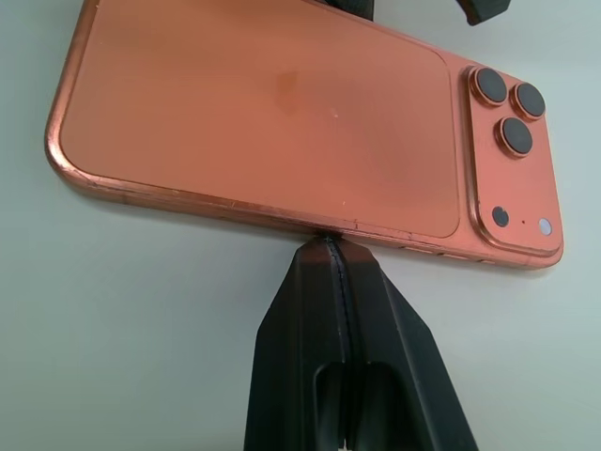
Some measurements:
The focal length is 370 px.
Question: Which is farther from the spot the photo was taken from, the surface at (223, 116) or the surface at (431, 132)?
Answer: the surface at (431, 132)

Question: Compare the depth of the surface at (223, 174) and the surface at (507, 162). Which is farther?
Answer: the surface at (507, 162)

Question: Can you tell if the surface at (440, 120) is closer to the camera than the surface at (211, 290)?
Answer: no

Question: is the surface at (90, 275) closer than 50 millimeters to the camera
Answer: no

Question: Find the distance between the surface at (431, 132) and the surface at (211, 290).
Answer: about 77 millimeters

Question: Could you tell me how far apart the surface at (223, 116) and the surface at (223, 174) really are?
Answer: about 15 millimeters

